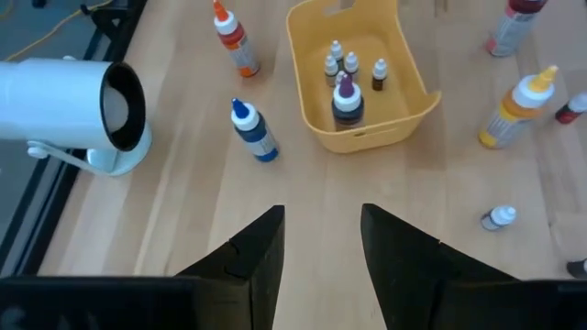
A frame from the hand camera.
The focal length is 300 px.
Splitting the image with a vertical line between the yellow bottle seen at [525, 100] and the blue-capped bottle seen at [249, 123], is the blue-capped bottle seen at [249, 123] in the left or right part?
left

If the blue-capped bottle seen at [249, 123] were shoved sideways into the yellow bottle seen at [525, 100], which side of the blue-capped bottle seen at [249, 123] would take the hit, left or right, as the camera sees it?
right

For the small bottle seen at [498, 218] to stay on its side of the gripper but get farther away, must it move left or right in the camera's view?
right

